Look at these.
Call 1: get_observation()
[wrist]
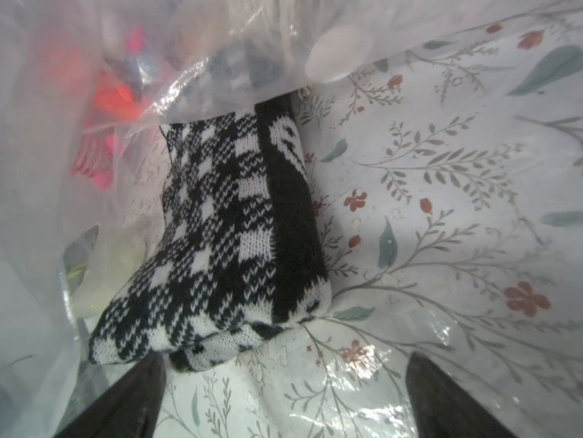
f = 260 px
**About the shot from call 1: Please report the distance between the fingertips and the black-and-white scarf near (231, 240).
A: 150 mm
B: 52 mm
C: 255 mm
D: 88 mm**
D

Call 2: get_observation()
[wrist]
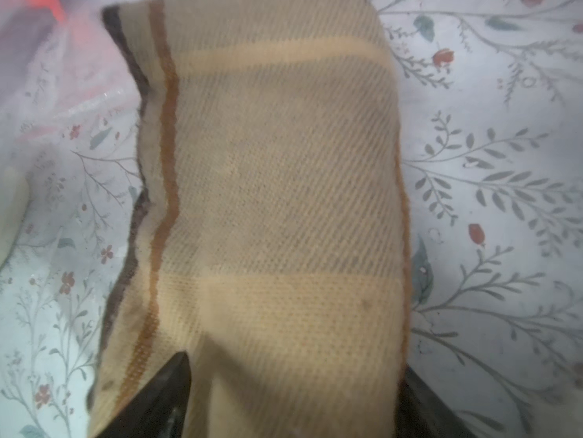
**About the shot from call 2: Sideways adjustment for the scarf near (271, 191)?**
Left: 6 mm

